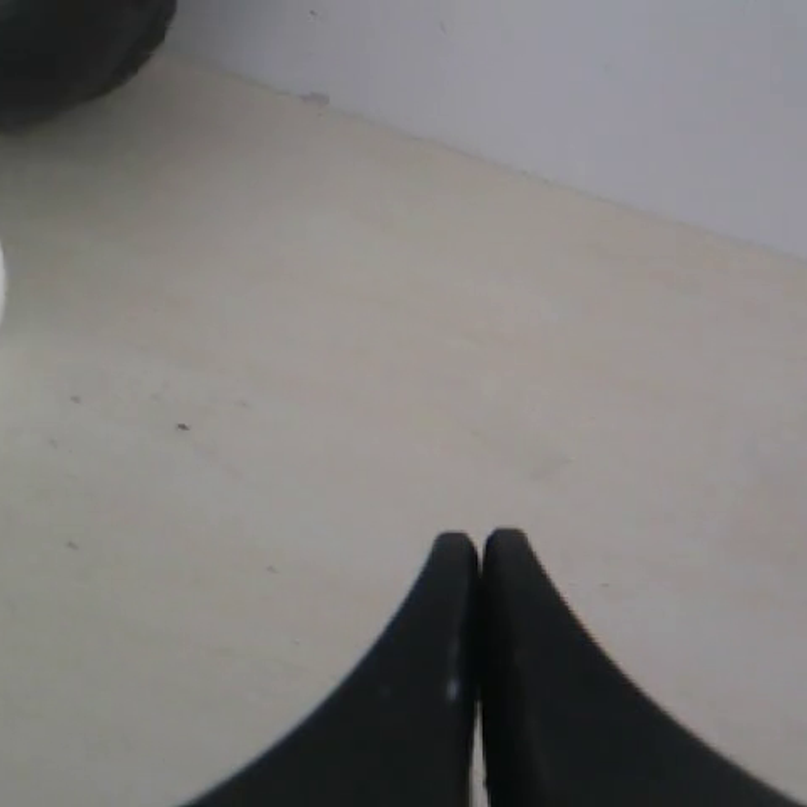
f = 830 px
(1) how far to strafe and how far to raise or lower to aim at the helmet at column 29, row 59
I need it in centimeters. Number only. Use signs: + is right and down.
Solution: [-22.5, -7.1]
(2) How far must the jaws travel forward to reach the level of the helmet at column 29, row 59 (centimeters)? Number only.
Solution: 35.1
